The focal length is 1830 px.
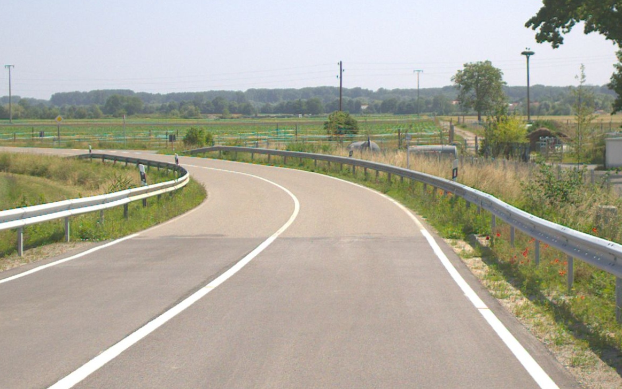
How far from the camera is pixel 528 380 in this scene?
42.7ft

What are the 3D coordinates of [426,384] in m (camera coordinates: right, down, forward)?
(0.80, 1.31, 12.65)

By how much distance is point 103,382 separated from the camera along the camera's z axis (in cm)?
1245

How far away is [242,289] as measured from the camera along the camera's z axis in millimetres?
21232

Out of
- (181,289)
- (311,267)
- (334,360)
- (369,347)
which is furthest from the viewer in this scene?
(311,267)

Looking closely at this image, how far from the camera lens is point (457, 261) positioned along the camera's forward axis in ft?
89.0

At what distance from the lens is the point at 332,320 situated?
17.6 m

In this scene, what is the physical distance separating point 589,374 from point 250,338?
10.5 feet

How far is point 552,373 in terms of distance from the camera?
44.1 ft

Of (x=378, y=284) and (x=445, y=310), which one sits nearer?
(x=445, y=310)

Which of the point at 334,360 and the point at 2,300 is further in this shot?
the point at 2,300

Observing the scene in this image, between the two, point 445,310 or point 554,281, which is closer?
point 445,310

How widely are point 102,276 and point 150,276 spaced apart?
725 millimetres

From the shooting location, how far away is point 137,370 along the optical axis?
1325cm

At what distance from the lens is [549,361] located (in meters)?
14.4

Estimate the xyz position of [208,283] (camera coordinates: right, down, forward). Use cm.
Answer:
(-125, 107, 2221)

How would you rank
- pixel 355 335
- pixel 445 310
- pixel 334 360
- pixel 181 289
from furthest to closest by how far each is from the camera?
pixel 181 289, pixel 445 310, pixel 355 335, pixel 334 360

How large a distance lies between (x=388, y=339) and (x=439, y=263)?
11.2 m

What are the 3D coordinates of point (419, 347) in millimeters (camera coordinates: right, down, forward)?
(900, 1258, 15160)

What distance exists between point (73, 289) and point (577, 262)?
6.41 metres

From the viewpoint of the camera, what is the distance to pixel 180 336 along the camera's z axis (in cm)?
1566

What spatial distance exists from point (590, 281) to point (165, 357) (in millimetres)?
9739

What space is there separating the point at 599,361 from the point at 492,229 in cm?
2033
